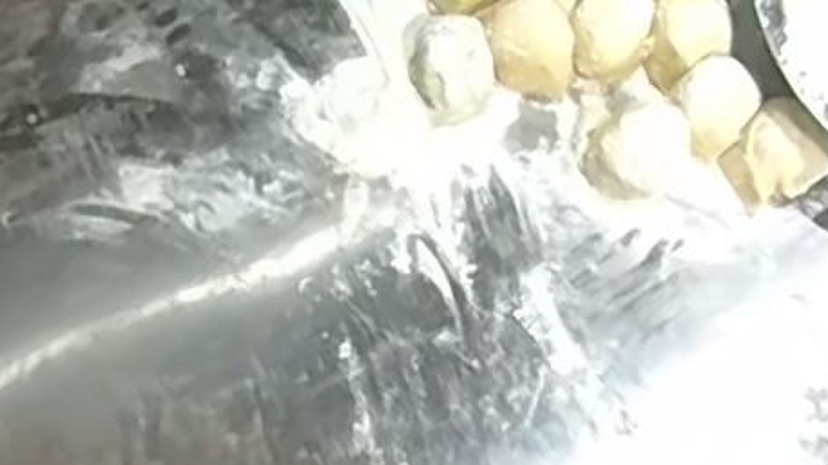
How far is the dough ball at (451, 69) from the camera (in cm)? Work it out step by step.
Endpoints: (450, 15), (450, 124)
Real size ≈ 6.3 cm
Apparent size = 124 - 15 = 109 px
Focal length ≈ 1010 px
Depth = focal length × real size / apparent size = 1010 × 6.3 / 109 = 58.4 cm
